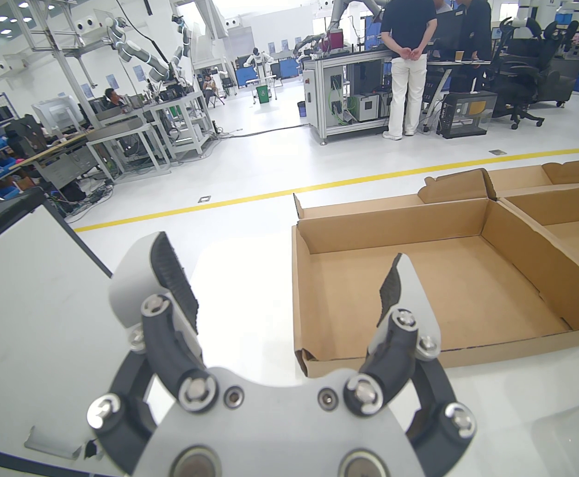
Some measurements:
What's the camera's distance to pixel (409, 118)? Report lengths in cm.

Its depth is about 267.3 cm.

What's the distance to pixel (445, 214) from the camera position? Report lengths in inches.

I'd estimate 14.3 in.

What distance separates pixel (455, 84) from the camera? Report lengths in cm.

Close to 258.4 cm.

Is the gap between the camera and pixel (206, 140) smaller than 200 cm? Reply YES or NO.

NO

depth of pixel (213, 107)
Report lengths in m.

It's 5.722 m away.

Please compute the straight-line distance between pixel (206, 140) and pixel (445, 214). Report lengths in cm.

418.5 cm

